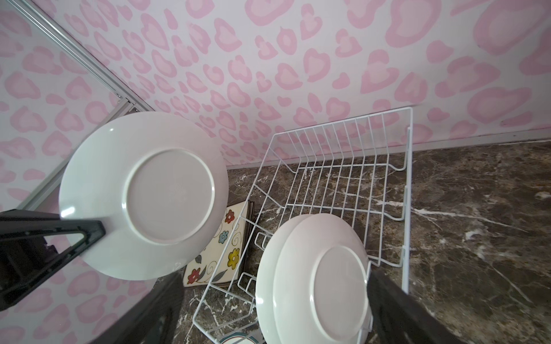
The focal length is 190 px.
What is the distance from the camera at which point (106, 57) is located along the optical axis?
584 millimetres

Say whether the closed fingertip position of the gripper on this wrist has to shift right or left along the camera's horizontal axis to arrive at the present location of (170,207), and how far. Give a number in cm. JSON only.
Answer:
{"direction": "left", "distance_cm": 12.3}

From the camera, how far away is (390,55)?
339 mm

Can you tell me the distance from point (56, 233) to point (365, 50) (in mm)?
474

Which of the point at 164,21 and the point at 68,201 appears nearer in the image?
the point at 68,201

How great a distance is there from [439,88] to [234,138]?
22.01 inches

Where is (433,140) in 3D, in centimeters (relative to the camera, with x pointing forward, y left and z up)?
(43.2, -36.0, 6.9)

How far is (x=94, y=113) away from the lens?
615 millimetres

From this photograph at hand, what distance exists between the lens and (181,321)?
52.1 centimetres

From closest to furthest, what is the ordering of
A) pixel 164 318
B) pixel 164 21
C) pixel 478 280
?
pixel 164 318 → pixel 478 280 → pixel 164 21

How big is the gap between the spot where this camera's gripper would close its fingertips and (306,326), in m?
0.192

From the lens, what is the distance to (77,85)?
588mm

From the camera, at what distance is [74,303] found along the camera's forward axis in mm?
569

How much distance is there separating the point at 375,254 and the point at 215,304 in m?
0.404

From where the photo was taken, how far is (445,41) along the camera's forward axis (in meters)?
0.300

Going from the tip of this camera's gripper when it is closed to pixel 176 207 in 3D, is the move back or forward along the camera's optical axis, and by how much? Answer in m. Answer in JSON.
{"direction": "forward", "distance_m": 0.136}

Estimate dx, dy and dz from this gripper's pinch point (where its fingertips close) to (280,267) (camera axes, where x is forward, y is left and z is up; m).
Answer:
(0.154, -0.008, -0.063)

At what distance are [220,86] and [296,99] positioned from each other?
0.216m

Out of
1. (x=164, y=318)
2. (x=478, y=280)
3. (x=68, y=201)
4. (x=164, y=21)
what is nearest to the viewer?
(x=164, y=318)

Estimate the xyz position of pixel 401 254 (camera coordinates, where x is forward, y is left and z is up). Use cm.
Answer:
(33.8, -22.6, -13.4)

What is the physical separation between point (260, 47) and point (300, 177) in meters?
0.328

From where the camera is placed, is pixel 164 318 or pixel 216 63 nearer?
pixel 164 318

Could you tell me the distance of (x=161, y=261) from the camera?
226 millimetres

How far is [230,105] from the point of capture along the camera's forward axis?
572 millimetres

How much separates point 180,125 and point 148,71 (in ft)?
1.571

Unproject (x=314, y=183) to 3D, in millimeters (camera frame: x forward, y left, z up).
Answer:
(531, -114, -28)

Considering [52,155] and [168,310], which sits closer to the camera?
[168,310]
